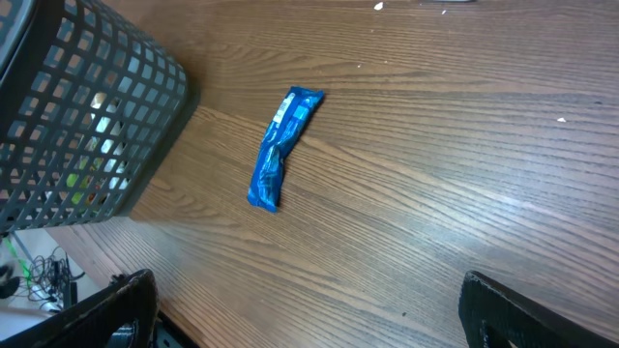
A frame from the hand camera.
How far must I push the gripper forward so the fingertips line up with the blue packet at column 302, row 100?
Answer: roughly 37.6 centimeters
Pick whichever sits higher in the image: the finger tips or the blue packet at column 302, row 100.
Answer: the blue packet at column 302, row 100
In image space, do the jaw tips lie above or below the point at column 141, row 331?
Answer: above
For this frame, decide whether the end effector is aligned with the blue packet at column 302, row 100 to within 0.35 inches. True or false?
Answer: false
